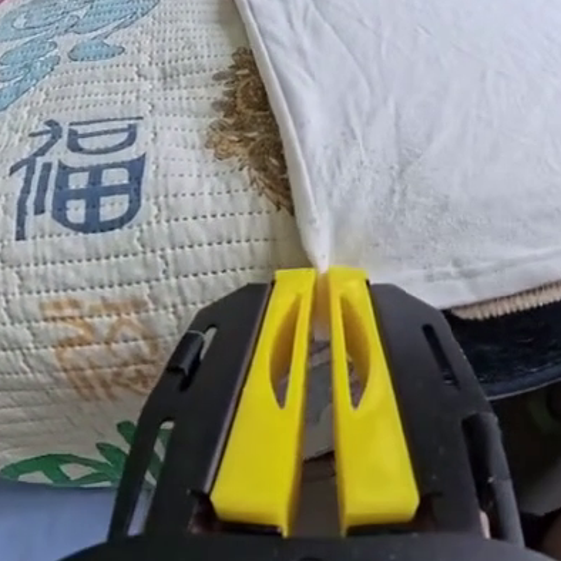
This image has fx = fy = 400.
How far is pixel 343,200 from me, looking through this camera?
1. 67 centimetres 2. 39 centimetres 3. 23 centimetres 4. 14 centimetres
3. 23 centimetres
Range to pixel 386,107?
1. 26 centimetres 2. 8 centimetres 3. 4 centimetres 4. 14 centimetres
1. 26 centimetres
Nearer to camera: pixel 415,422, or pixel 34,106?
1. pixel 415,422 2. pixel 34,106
1. pixel 415,422
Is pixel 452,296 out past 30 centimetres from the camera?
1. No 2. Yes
1. No
